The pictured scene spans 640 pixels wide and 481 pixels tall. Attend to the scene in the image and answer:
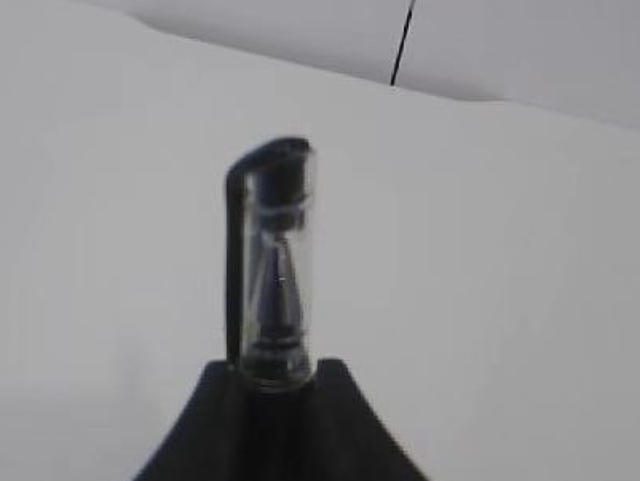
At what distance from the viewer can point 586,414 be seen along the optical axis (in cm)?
47.9

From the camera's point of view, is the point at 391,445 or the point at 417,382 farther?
the point at 417,382

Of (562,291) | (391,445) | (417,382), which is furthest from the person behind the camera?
(562,291)

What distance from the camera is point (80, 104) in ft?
2.146

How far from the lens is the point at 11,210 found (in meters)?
0.535

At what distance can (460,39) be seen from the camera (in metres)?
0.745

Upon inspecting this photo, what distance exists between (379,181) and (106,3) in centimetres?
36.9

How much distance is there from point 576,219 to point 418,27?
24.0 centimetres

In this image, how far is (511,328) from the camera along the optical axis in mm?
526

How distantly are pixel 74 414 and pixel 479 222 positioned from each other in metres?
0.339

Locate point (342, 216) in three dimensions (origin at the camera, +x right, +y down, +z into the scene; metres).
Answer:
(0.017, -0.018, 0.590)

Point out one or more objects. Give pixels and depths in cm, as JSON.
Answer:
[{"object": "pen", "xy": [275, 283], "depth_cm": 10.7}]

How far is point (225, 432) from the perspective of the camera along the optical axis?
94mm

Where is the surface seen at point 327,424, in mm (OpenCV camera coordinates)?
(1, 22, 96)

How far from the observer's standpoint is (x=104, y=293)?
1.602 feet

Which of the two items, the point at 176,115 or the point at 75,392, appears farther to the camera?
the point at 176,115

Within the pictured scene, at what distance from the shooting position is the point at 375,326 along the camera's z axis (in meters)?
0.506

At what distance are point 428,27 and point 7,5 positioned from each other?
42.1 centimetres
